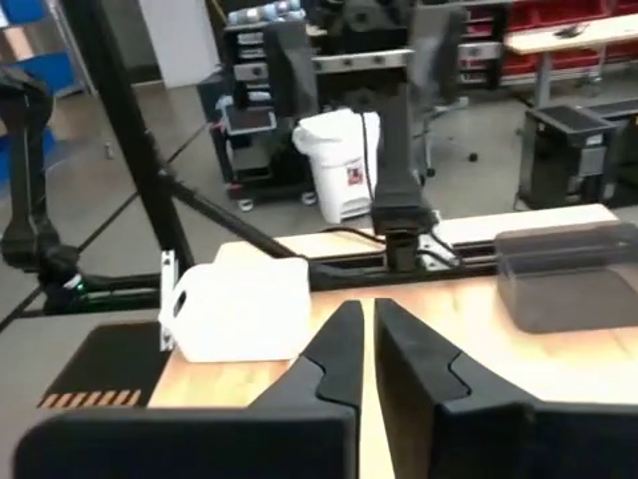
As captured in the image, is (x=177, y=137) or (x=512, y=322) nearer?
(x=512, y=322)

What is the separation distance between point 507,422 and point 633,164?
2.673 metres

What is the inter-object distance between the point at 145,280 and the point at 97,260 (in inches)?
80.72

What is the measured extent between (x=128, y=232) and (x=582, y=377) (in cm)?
281.5

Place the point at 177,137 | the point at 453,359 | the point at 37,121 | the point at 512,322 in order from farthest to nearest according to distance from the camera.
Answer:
the point at 177,137
the point at 37,121
the point at 512,322
the point at 453,359

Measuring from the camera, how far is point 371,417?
19.47 inches

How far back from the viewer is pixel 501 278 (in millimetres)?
609

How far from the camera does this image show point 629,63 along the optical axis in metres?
3.993

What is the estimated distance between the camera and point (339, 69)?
0.925 feet

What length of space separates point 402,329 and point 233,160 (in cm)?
288.1

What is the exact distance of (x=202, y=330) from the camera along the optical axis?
587 millimetres

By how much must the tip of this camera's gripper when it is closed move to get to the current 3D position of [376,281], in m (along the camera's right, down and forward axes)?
(0.082, 0.048, 0.587)

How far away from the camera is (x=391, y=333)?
0.085m

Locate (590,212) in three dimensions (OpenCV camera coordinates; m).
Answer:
(0.502, -0.050, 0.785)

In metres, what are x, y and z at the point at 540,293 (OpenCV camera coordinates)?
(0.276, 0.067, 0.531)

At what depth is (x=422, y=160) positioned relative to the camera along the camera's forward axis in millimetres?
2941

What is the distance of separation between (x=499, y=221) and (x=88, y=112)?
5.558 metres

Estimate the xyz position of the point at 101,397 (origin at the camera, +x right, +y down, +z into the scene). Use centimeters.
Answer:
(-84.5, 61.3, 166.8)

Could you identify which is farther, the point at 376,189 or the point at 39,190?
the point at 39,190

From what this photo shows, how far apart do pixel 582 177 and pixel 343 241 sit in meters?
1.721

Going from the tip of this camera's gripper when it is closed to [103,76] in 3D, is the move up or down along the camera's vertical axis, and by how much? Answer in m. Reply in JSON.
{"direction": "up", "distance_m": 0.227}

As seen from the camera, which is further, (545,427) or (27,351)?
(27,351)

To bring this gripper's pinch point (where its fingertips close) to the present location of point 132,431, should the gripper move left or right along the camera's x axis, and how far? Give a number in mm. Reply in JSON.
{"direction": "left", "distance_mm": 27}

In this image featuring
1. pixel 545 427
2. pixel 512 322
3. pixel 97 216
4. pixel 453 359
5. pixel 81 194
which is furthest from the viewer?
pixel 81 194

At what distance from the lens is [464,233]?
30.60 inches

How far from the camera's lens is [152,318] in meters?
2.055

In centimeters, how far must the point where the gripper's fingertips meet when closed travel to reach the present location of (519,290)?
49.4
